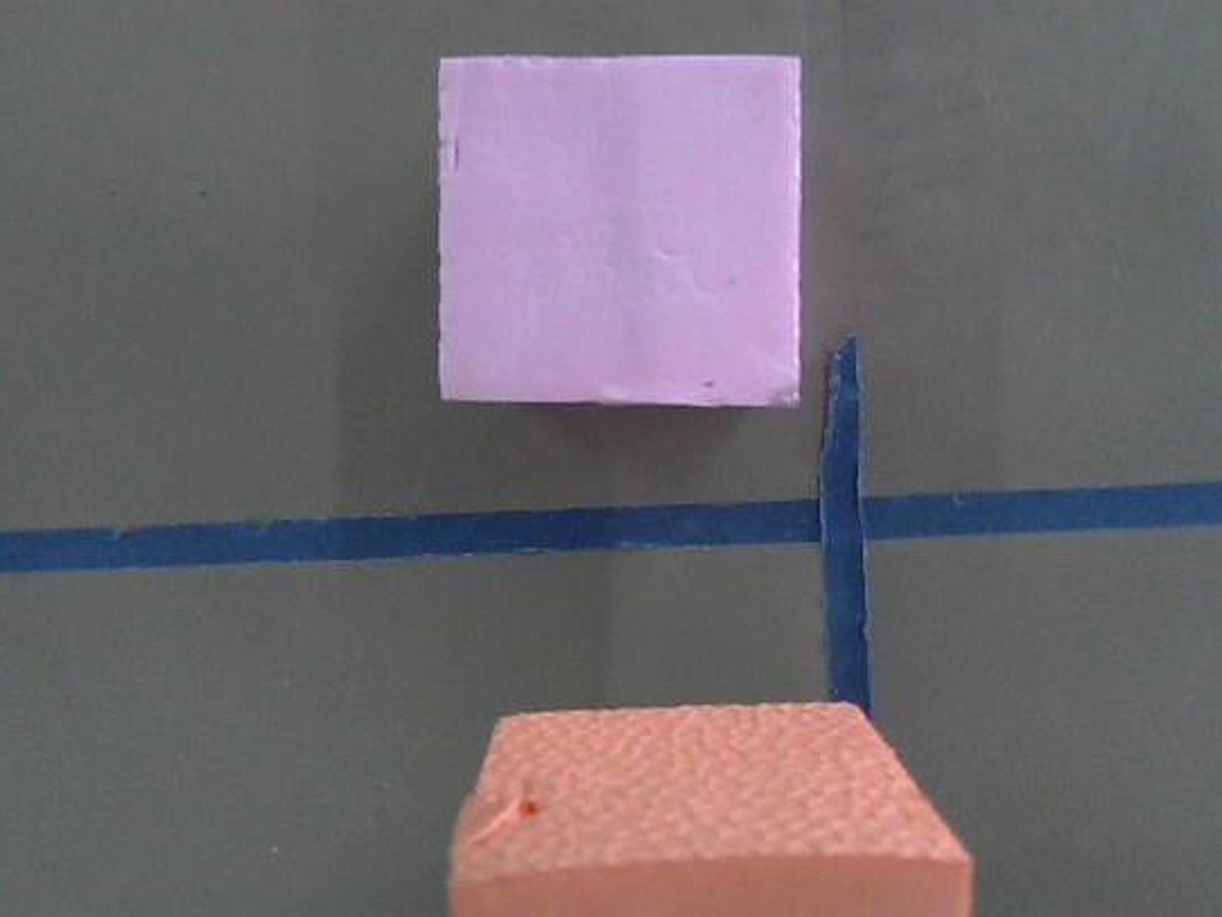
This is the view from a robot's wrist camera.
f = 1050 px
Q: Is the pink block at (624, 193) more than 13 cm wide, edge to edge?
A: No
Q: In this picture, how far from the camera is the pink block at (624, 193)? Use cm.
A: The depth is 17.5 cm.
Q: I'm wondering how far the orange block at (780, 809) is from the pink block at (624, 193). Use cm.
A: 10.1 cm or so.
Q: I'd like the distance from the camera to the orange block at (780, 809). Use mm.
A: Depth: 112 mm.
